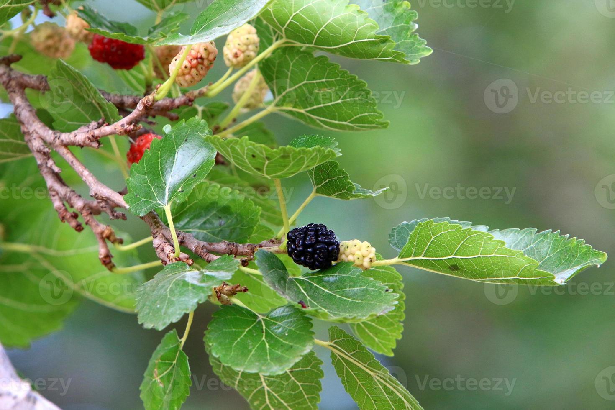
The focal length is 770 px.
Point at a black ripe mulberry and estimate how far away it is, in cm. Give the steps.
Pixel: (313, 246)
Edges: (286, 238), (339, 253)
Size in the image = sqrt((339 - 286)**2 + (253 - 238)**2) = 55 px
Physical size ~ 1.7 cm
Depth = focal length * physical size / size in the image = 770 * 1.7 / 55 = 23.8 cm
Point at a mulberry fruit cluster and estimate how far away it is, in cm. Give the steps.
Pixel: (116, 52)
Edges: (87, 46), (144, 57)
Size in the image = sqrt((144 - 87)**2 + (57 - 46)**2) = 58 px
Physical size ~ 2.4 cm
Depth = focal length * physical size / size in the image = 770 * 2.4 / 58 = 31.9 cm
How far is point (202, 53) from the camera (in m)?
0.262
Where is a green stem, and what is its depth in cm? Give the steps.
Pixel: (243, 69)
Edges: (205, 96), (285, 39)
Size in the image = sqrt((285 - 205)**2 + (96 - 39)**2) = 98 px
Physical size ~ 3.6 cm
Depth = focal length * physical size / size in the image = 770 * 3.6 / 98 = 28.3 cm
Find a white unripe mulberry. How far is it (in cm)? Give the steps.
Pixel: (194, 63)
Edges: (175, 82), (214, 44)
Size in the image = sqrt((214 - 175)**2 + (82 - 44)**2) = 54 px
Physical size ~ 1.9 cm
Depth = focal length * physical size / size in the image = 770 * 1.9 / 54 = 27.1 cm
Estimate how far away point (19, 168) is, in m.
0.359
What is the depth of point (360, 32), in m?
0.249
